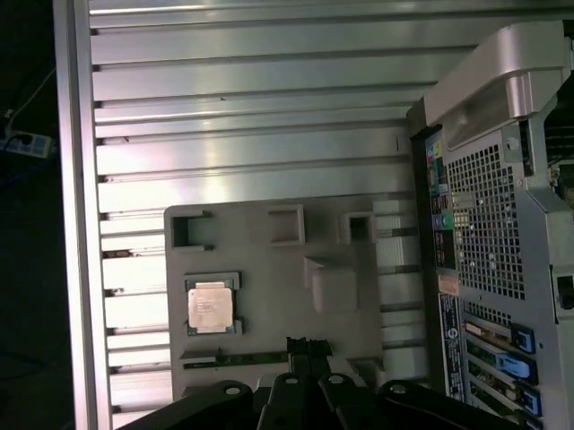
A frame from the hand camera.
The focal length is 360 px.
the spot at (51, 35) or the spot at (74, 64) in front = The spot at (74, 64).
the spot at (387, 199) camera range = 38 centimeters.
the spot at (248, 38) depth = 38 centimeters.
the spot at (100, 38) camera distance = 37 centimeters.
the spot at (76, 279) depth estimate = 36 centimeters.
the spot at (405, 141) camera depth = 38 centimeters.
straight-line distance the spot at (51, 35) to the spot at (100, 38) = 108 centimeters.
